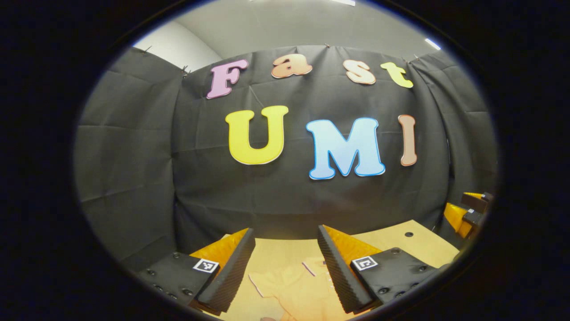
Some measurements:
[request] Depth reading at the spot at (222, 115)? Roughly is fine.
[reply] ~33 in.
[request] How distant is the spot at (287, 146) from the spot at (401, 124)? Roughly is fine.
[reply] ~28 in.
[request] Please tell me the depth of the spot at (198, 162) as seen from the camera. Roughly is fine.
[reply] ~31 in.
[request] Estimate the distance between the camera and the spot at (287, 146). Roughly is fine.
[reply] ~29 in.
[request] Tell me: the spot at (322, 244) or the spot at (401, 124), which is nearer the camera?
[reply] The spot at (322, 244).
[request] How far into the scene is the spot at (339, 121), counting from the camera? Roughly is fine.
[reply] ~28 in.
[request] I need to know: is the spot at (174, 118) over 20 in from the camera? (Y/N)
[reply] Y.
